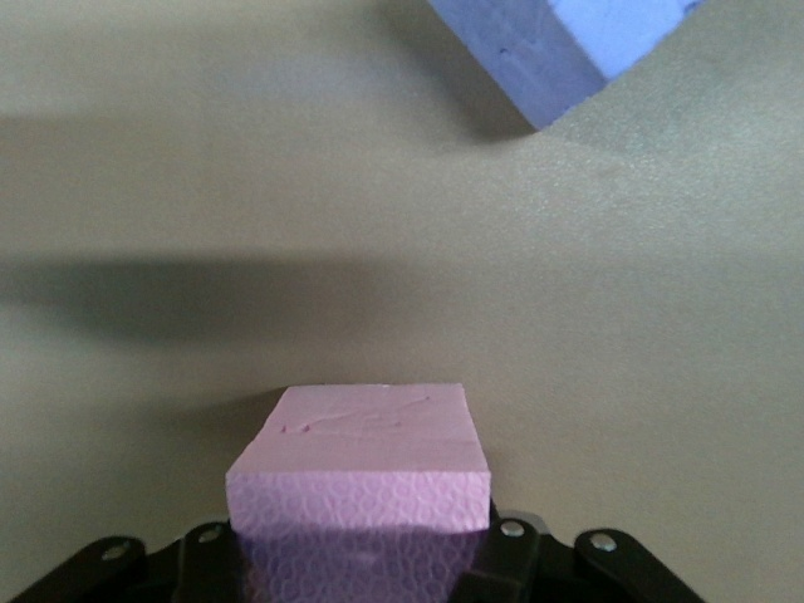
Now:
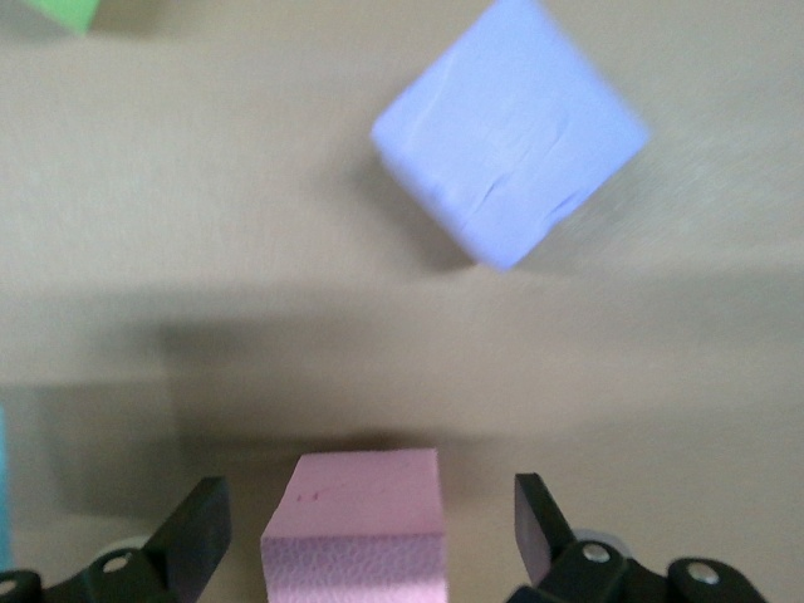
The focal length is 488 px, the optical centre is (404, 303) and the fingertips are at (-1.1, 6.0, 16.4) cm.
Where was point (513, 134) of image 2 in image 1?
out of view
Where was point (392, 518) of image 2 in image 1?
[411, 456]
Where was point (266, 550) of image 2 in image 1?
[235, 490]
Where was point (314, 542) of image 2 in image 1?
[303, 480]
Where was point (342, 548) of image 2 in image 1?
[343, 489]
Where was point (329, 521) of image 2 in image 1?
[324, 457]
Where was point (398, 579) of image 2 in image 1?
[422, 533]
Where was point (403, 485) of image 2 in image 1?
[423, 421]
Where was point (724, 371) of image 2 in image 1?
out of view
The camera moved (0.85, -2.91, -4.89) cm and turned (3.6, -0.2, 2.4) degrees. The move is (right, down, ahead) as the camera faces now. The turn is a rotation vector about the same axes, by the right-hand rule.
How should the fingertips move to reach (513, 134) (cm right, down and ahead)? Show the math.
Match in image 1: out of view, so can't triangulate
Estimated depth ≈ 14.3 cm
Right of the camera = (x - centre x) × depth / focal length = (513 - 404) × 14.3 / 488 = 3.2 cm
Down from the camera = (y - centre y) × depth / focal length = (134 - 303) × 14.3 / 488 = -5.0 cm
From the fingertips = (right, down, depth) - fingertips = (3.2, -5.0, 14.3) - (-1.1, 6.0, 16.4) = (4.3, -11.0, -2.1) cm
Between the fingers? no
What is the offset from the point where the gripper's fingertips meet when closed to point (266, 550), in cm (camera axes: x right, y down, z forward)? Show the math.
Match in image 1: (235, 490)
Lens distortion: small
Corrected for the turn = (235, 490) rotated by (-3.6, 0.2, -2.4) degrees = (241, 533)
Parallax in x = 241 - 266 = -25 px
Pixels from centre = 241 - 404 = -163 px
Depth = (focal length × move right - pixels from centre × move ahead) / parallax = (488 × 0.85 - (-163) × (-4.89)) / (-25) = (414.8 - 797.07) / (-25) = -382.27 / (-25) = 15.3 cm
Right of the camera = (x - centre x) × depth / focal length = (266 - 404) × 15.3 / 488 = -4.3 cm
Down from the camera = (y - centre y) × depth / focal length = (550 - 303) × 15.3 / 488 = 7.7 cm
From the fingertips = (right, down, depth) - fingertips = (-4.3, 7.7, 15.3) - (-1.1, 6.0, 16.4) = (-3.2, 1.7, -1.1) cm
Between the fingers? maybe
